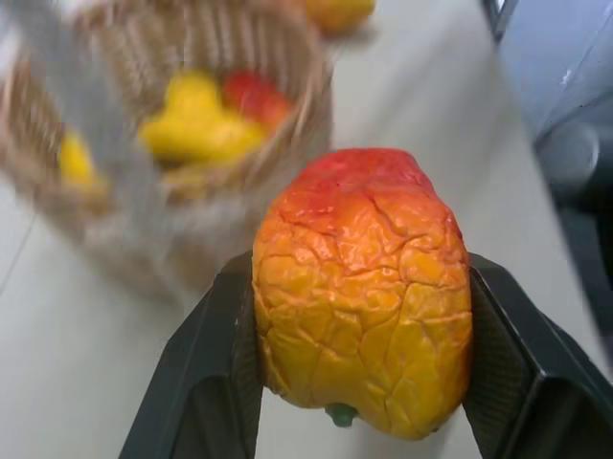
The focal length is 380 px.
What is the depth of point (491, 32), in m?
0.353
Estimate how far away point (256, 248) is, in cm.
7.4
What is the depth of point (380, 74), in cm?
33.1
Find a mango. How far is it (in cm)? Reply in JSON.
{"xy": [364, 286], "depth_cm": 6.4}
